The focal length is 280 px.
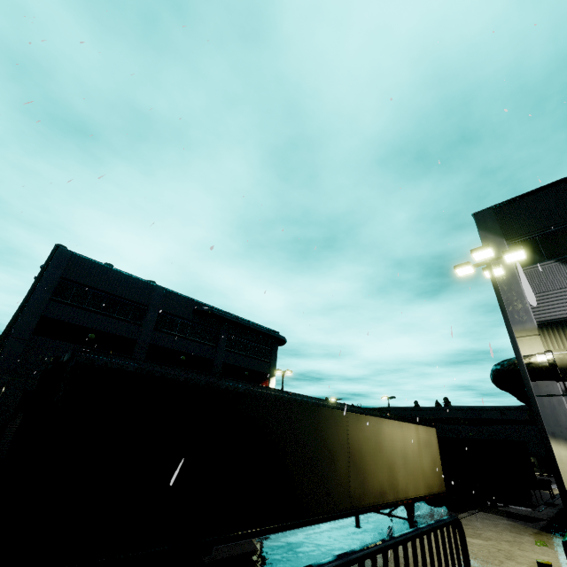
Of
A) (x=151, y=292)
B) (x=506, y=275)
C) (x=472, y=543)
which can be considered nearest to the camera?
(x=472, y=543)

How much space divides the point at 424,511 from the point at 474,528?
4275mm

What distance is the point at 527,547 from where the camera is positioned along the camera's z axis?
952cm

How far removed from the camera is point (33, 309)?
2042cm

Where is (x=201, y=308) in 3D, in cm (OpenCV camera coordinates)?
(-855, 263, 2956)

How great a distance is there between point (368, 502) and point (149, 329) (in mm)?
22957

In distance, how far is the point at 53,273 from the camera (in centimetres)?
2192

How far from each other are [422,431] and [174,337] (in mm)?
22534

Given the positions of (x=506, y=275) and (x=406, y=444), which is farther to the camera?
(x=506, y=275)

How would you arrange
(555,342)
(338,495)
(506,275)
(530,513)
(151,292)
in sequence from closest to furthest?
(338,495)
(555,342)
(506,275)
(530,513)
(151,292)

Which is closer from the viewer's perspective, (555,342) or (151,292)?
(555,342)

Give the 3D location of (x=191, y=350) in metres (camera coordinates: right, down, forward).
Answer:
(-9.21, 6.72, 28.47)

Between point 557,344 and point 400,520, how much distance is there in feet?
34.2

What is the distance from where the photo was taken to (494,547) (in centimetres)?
927

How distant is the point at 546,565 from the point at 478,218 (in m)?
15.9

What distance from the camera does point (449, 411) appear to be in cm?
6181

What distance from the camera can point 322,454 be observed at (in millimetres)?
7699

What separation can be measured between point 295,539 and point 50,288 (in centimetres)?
2319

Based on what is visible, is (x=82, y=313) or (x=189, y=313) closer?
(x=82, y=313)

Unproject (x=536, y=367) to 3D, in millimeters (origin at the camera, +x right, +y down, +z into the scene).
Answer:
(9946, 3292, 11148)

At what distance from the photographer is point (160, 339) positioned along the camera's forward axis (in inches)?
1046

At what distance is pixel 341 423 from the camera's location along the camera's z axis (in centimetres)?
865

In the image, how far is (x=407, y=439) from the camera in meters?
11.4
